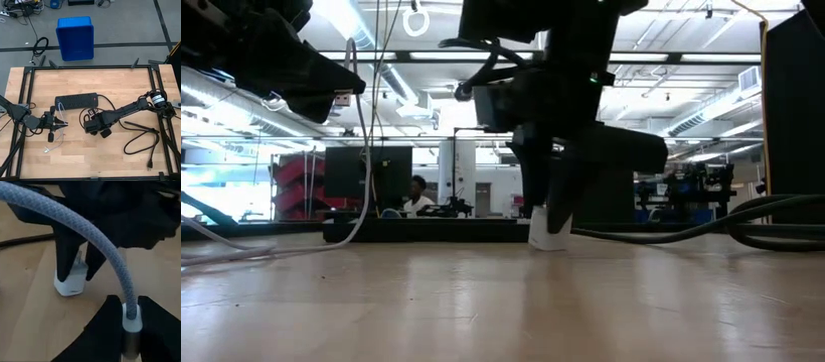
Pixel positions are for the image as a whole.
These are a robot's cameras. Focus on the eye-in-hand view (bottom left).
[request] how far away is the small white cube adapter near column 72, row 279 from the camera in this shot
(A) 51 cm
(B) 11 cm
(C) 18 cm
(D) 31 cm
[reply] D
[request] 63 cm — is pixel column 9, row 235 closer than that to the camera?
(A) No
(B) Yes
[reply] B
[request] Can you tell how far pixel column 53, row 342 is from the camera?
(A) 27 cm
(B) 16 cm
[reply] A
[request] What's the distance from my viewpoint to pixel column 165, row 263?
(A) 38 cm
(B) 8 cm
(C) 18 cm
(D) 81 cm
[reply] A
